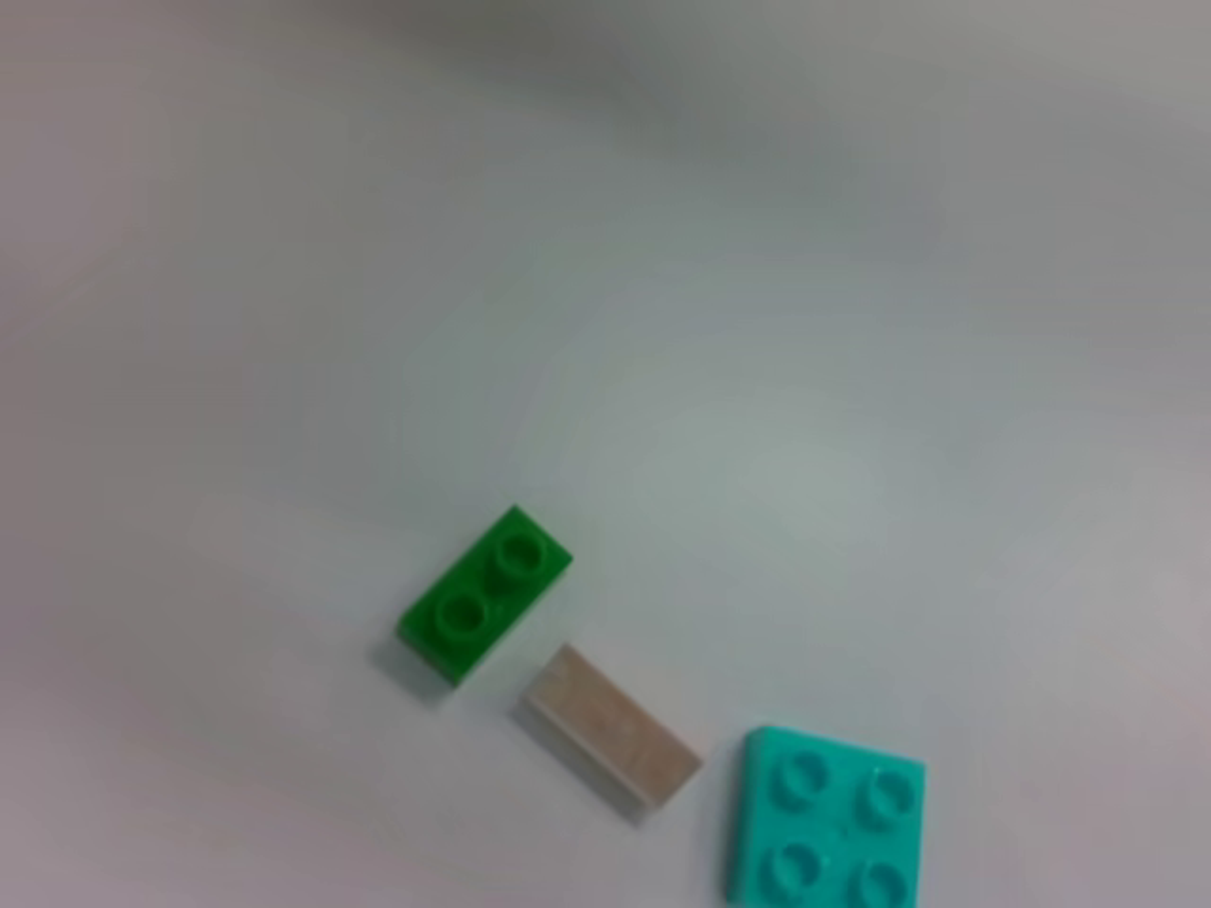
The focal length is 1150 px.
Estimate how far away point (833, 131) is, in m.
0.27
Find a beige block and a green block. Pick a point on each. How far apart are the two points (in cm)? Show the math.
Beige block: pixel (640, 755), depth: about 19.9 cm
Green block: pixel (468, 610), depth: about 20.2 cm
Difference across the image: about 3.9 cm
Depth difference = 20.2 - 19.9 = 0.3 cm
Straight-line distance = sqrt(difference across the image^2 + depth difference^2) = sqrt(3.9^2 + 0.3^2) = 3.9 cm
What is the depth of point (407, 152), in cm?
24.8
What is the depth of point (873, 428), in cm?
24.2
